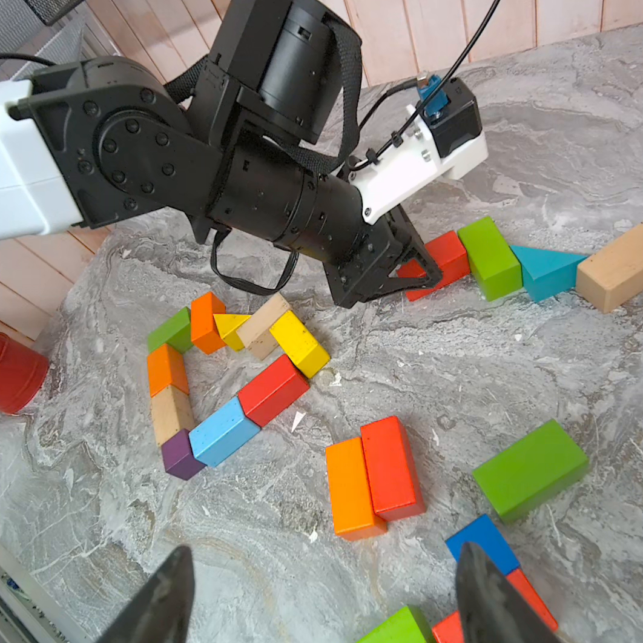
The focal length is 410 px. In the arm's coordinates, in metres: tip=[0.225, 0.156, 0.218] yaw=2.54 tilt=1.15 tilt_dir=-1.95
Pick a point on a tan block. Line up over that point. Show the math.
Tan block: at (639, 257)
Going straight down, the gripper lands at: (477, 623)
Gap right in the picture ≈ 0.153 m
Gap up in the picture ≈ 0.192 m
Picture right, in the arm's axes = (cos(yaw), sin(yaw)) = (cos(2.54), sin(2.54)) = (-0.824, 0.566)
Picture up, in the arm's axes = (-sin(yaw), cos(yaw)) = (-0.566, -0.824)
Move = gap right × picture right + gap up × picture up = 0.153 × (-0.824, 0.566) + 0.192 × (-0.566, -0.824) = (-0.235, -0.072) m
New position = tip + move = (0.225, 0.156) + (-0.235, -0.072) = (-0.010, 0.084) m
Distance to move = √((-0.235)² + (-0.072)²) = 0.246 m
Lined up to begin with (within 0.02 m)? 0.246 ≥ 0.02, so no
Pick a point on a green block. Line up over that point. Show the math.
Green block: at (542, 461)
Going straight down, the gripper lands at: (477, 623)
Gap right in the picture ≈ 0.058 m
Gap up in the picture ≈ 0.075 m
Picture right, in the arm's axes = (cos(yaw), sin(yaw)) = (cos(2.54), sin(2.54)) = (-0.824, 0.566)
Picture up, in the arm's axes = (-sin(yaw), cos(yaw)) = (-0.566, -0.824)
Move = gap right × picture right + gap up × picture up = 0.058 × (-0.824, 0.566) + 0.075 × (-0.566, -0.824) = (-0.090, -0.029) m
New position = tip + move = (0.225, 0.156) + (-0.090, -0.029) = (0.135, 0.127) m
Distance to move = √((-0.090)² + (-0.029)²) = 0.095 m
Lined up to begin with (within 0.02 m)? 0.095 ≥ 0.02, so no
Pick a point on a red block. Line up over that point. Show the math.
Red block: at (280, 383)
Going straight down, the gripper lands at: (477, 623)
Gap right in the picture ≈ -0.131 m
Gap up in the picture ≈ 0.168 m
Picture right, in the arm's axes = (cos(yaw), sin(yaw)) = (cos(2.54), sin(2.54)) = (-0.824, 0.566)
Picture up, in the arm's axes = (-sin(yaw), cos(yaw)) = (-0.566, -0.824)
Move = gap right × picture right + gap up × picture up = -0.131 × (-0.824, 0.566) + 0.168 × (-0.566, -0.824) = (0.013, -0.213) m
New position = tip + move = (0.225, 0.156) + (0.013, -0.213) = (0.238, -0.057) m
Distance to move = √(0.013² + (-0.213)²) = 0.213 m
Lined up to begin with (within 0.02 m)? 0.213 ≥ 0.02, so no
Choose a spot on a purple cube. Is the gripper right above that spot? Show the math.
Purple cube: at (179, 459)
Going straight down, the gripper lands at: (477, 623)
Gap right in the picture ≈ -0.233 m
Gap up in the picture ≈ 0.118 m
Picture right, in the arm's axes = (cos(yaw), sin(yaw)) = (cos(2.54), sin(2.54)) = (-0.824, 0.566)
Picture up, in the arm's axes = (-sin(yaw), cos(yaw)) = (-0.566, -0.824)
Move = gap right × picture right + gap up × picture up = -0.233 × (-0.824, 0.566) + 0.118 × (-0.566, -0.824) = (0.125, -0.229) m
New position = tip + move = (0.225, 0.156) + (0.125, -0.229) = (0.350, -0.073) m
Distance to move = √(0.125² + (-0.229)²) = 0.261 m
Lined up (within 0.02 m)? 0.261 ≥ 0.02, so no
